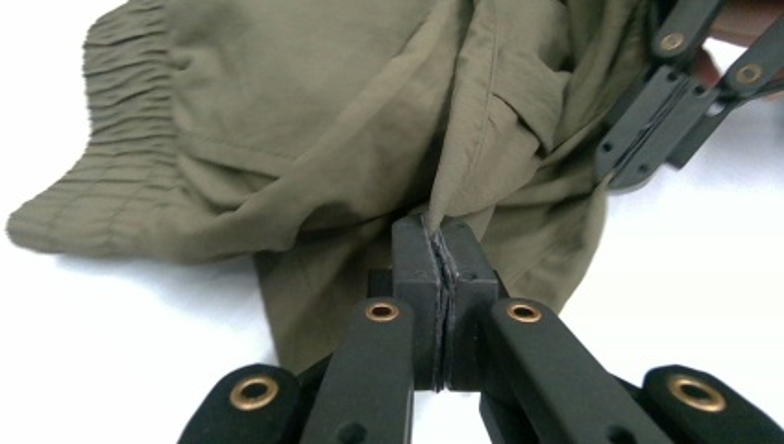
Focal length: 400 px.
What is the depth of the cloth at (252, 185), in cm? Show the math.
Physical span: about 18.7 cm
Edges: (52, 185), (601, 185)
Apparent span = 601 - 52 = 549 px
Distance from the camera = focal length * physical span / apparent span = 400 * 18.7 / 549 = 13.6 cm
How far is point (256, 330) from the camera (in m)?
0.134
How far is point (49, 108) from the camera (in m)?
0.179
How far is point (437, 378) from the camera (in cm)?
8.3
